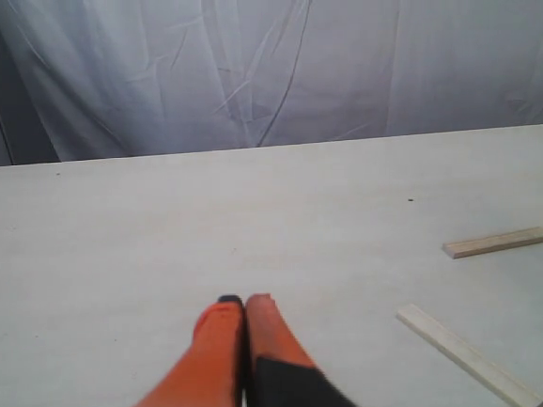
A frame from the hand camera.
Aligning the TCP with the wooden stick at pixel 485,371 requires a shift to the right.
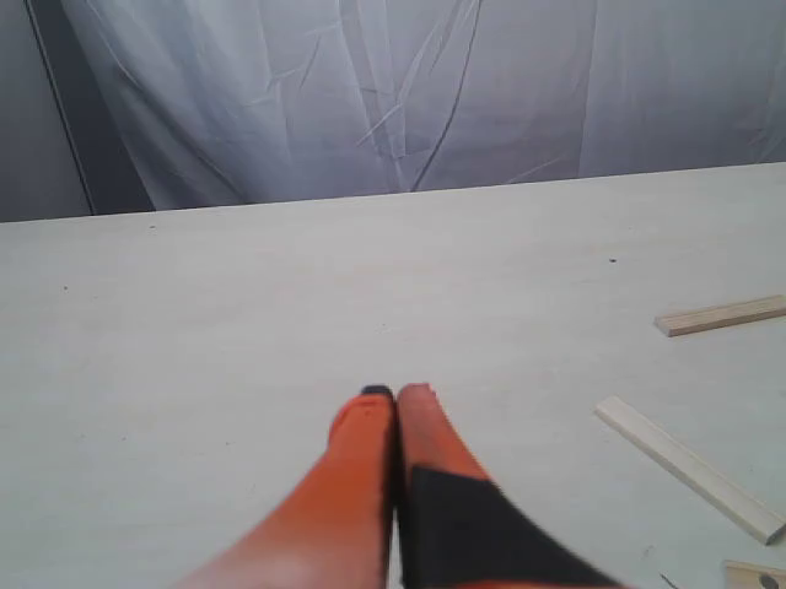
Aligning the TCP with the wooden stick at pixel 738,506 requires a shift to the right.
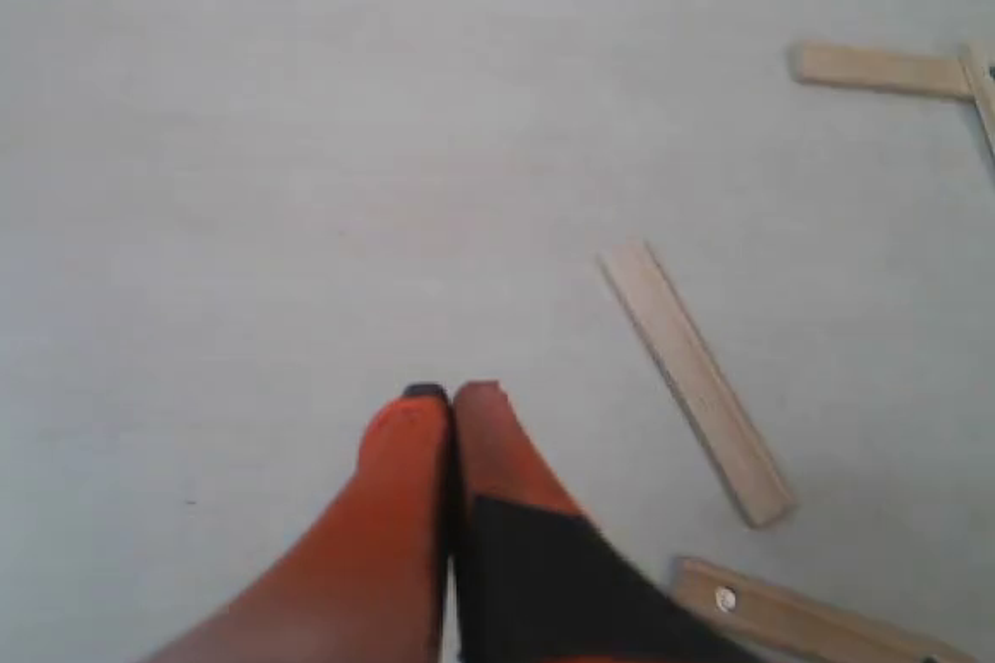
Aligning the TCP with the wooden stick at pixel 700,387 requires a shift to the right.
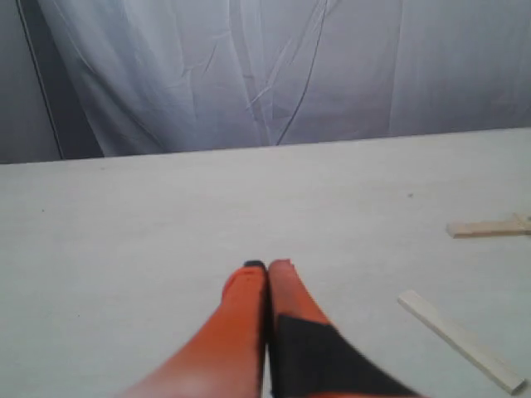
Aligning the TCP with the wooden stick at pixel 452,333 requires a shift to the right.
